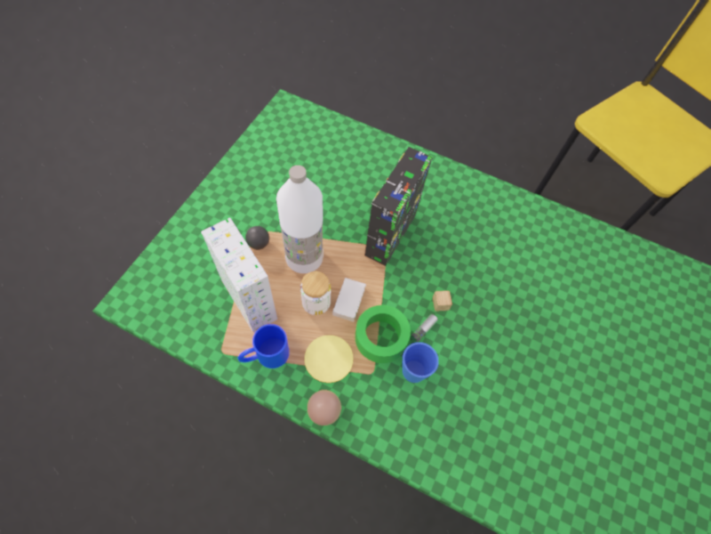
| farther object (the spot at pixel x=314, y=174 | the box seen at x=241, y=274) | the spot at pixel x=314, y=174 |
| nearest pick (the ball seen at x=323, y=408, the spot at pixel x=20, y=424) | the ball seen at x=323, y=408 |
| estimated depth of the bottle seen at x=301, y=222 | 93 cm |
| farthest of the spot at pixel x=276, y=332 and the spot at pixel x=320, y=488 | the spot at pixel x=320, y=488 |
